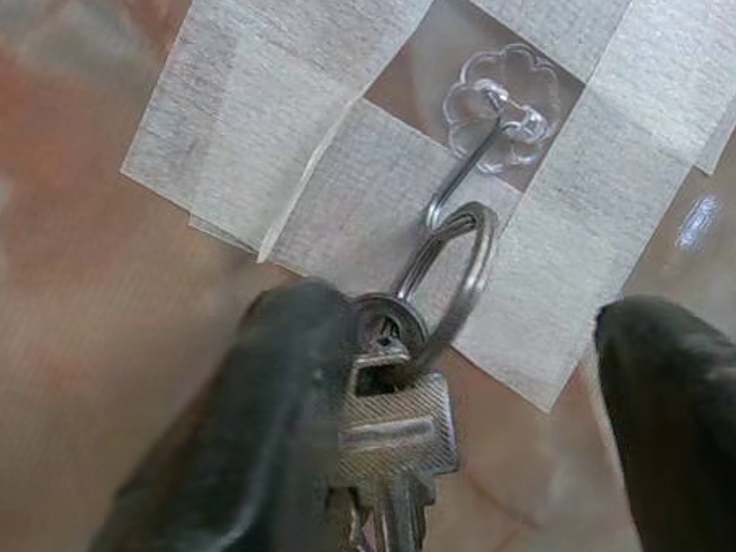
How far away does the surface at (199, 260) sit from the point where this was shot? Roughly 119mm.
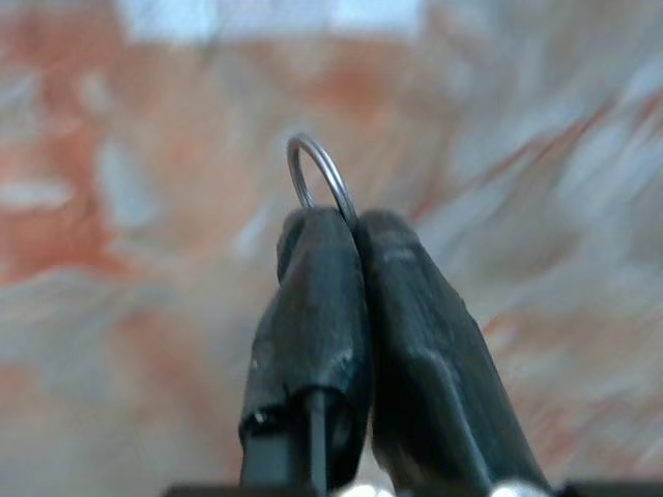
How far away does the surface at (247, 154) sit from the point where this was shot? Roughly 162mm.
